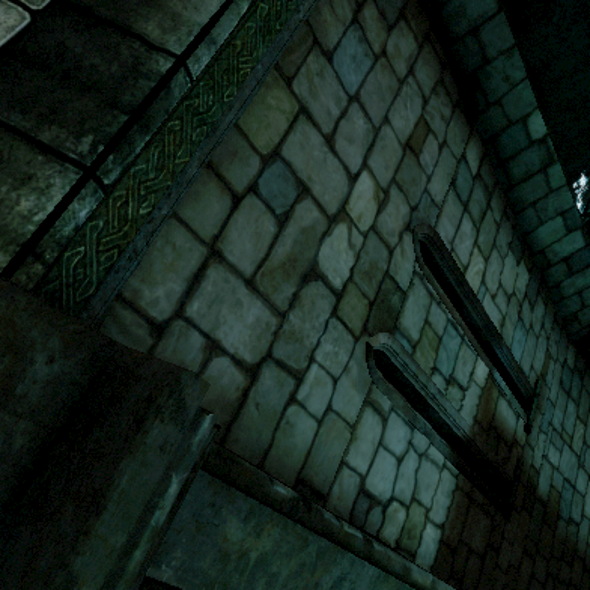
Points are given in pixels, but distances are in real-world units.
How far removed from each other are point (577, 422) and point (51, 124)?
7194 mm

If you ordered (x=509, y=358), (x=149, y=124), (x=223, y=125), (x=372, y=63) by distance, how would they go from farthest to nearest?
(x=509, y=358) > (x=372, y=63) > (x=223, y=125) > (x=149, y=124)

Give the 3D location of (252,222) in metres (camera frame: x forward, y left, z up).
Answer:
(2.49, 0.23, 0.39)

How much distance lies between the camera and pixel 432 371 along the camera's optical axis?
4.07 m

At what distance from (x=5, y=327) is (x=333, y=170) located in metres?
2.09

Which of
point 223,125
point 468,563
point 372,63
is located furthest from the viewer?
point 468,563

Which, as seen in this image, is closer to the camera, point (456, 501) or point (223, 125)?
point (223, 125)

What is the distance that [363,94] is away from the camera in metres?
3.10

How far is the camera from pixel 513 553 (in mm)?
5584

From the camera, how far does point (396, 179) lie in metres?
3.47

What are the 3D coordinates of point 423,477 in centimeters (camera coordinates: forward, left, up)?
(406, -97, -137)

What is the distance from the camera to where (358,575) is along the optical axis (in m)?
2.46

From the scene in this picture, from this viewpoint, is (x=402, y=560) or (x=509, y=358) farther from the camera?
(x=509, y=358)

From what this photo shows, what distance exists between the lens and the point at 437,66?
376cm

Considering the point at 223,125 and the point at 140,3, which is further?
the point at 223,125

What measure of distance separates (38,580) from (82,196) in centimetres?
110

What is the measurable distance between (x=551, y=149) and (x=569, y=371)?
3259mm

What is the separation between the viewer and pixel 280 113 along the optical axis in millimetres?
2559

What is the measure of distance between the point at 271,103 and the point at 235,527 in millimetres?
1985

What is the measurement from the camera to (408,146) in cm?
357

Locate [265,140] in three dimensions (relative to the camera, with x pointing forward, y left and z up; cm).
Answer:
(250, 16, 83)

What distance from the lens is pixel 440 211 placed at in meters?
3.99

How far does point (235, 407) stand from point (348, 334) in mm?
968
